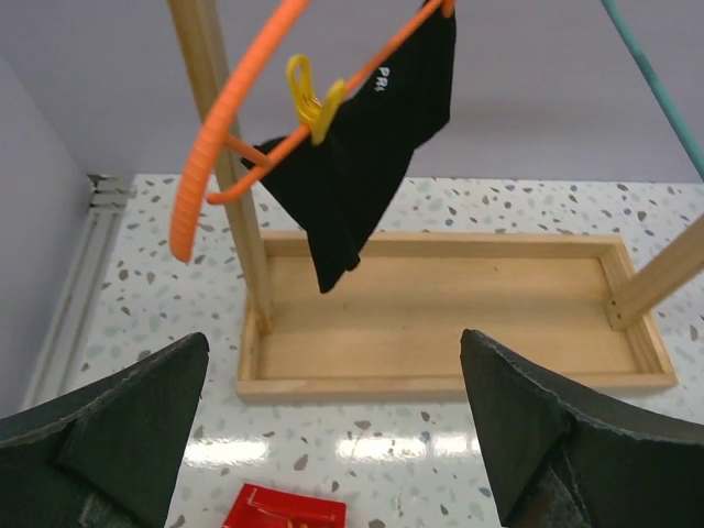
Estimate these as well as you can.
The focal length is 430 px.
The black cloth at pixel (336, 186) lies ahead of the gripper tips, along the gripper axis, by eighteen centimetres.
